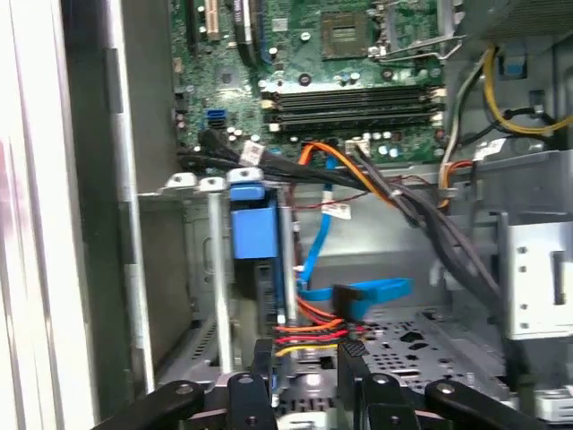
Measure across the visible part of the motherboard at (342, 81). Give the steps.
True size ≈ 24.5 cm
Edges: (175, 81), (442, 81)
Size in the image = 442 − 175 = 267 px
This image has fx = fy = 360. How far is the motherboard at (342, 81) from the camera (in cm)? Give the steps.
Distance from the camera = focal length × true size ÷ size in the image = 360 × 24.5 ÷ 267 = 33.0 cm
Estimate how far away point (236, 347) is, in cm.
19.8
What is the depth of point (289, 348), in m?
0.20
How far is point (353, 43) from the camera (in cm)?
32.0
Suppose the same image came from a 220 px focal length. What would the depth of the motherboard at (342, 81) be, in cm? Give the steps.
Distance from the camera = focal length × true size ÷ size in the image = 220 × 24.5 ÷ 267 = 20.2 cm
